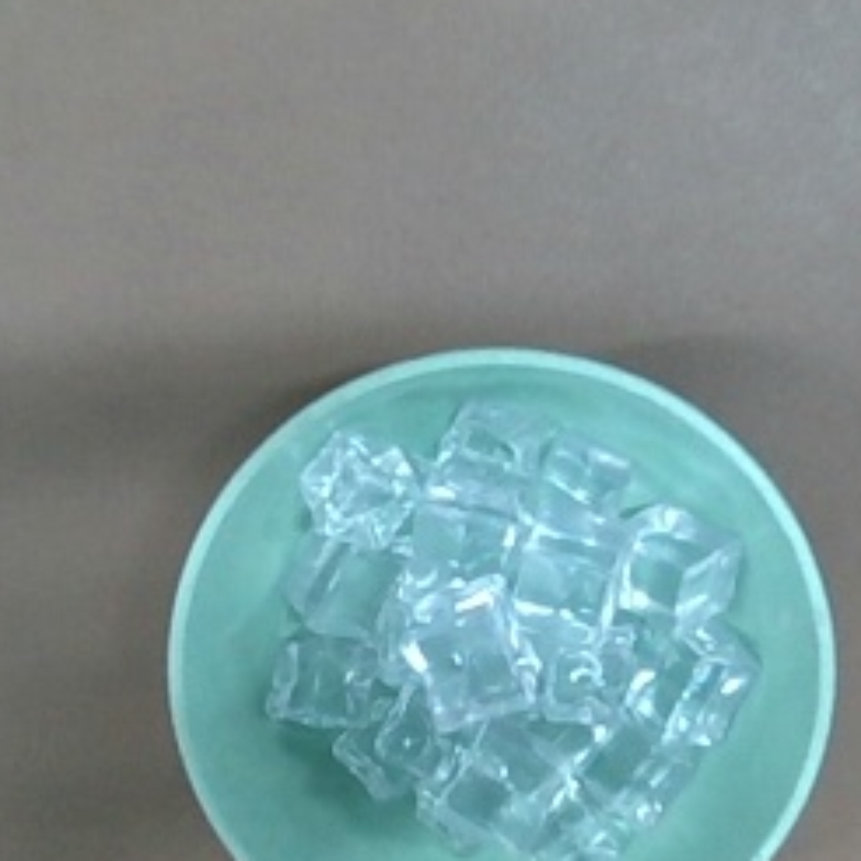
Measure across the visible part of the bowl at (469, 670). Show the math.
Actual span ≈ 13.5 cm
Edges: (169, 670), (834, 670)
Apparent span = 834 - 169 = 665 px
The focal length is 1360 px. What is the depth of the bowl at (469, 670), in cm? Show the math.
Distance = focal length * actual span / apparent span = 1360 * 13.5 / 665 = 27.6 cm
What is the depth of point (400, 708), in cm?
29.8
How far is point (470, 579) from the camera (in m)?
0.294
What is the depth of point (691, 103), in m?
0.306
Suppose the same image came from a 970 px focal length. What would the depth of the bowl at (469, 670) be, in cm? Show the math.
Distance = focal length * actual span / apparent span = 970 * 13.5 / 665 = 19.7 cm
